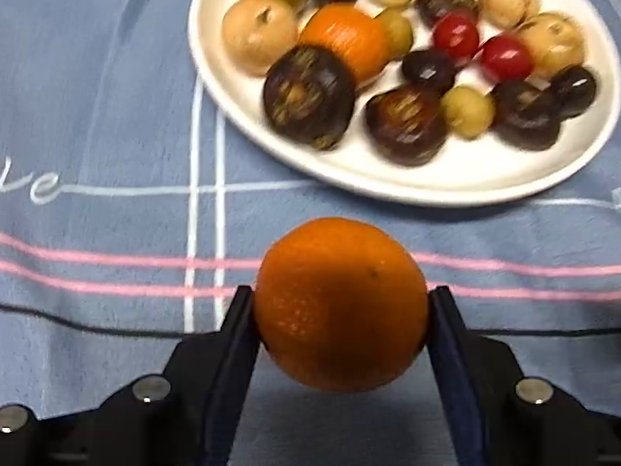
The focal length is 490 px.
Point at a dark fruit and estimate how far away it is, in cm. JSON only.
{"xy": [308, 92], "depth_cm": 21.5}
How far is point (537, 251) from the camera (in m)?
0.227
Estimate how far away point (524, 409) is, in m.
0.072
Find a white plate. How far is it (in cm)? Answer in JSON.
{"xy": [480, 172], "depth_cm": 24.3}
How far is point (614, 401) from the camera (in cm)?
18.7
